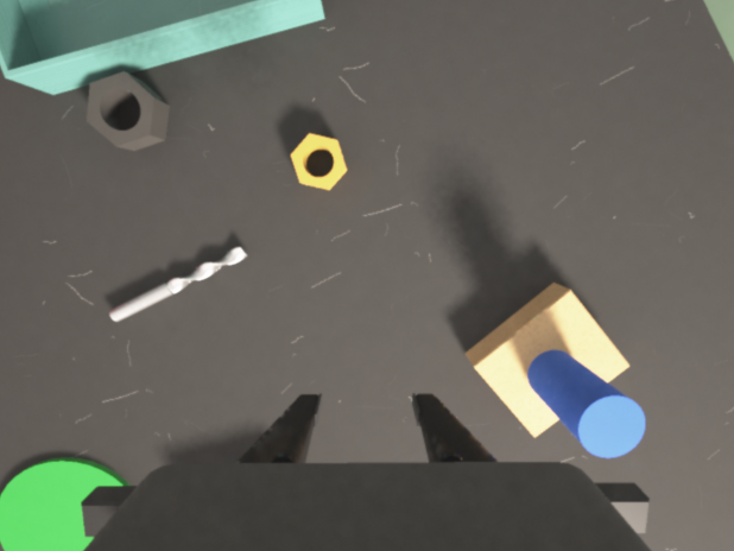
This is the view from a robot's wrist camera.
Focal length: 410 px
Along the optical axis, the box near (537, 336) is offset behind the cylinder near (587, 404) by 5.2 cm.
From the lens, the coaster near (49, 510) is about 26.2 cm away.
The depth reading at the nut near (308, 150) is 21.9 cm.
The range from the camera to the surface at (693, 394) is 25.6 cm.
